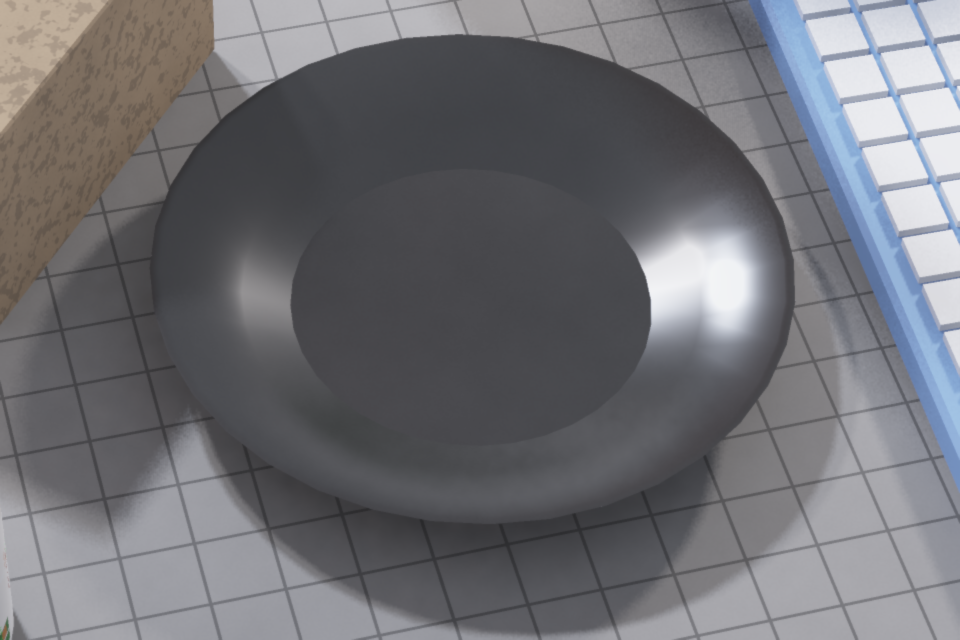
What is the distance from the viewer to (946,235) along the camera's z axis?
1004mm

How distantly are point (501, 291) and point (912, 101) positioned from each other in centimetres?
14.8

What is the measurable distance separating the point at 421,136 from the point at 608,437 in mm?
130

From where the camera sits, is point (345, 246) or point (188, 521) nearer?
point (188, 521)

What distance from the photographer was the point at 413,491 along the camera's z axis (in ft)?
3.062

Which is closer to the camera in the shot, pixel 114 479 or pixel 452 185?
pixel 114 479

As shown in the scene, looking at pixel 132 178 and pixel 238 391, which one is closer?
pixel 238 391

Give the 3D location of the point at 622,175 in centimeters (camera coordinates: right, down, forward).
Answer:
(4.4, -4.5, 102.5)

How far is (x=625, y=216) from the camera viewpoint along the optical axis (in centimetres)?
101.8

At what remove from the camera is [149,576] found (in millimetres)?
932

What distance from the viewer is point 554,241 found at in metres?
1.013

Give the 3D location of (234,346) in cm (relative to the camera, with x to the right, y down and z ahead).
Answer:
(-7.2, 0.8, 97.0)

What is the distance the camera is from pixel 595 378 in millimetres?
979

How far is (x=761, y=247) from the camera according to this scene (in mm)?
995

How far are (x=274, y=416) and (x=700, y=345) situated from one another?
0.129 m

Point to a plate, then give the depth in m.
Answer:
[472, 279], 1.002 m

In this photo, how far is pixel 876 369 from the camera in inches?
39.01

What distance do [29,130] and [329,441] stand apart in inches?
4.91
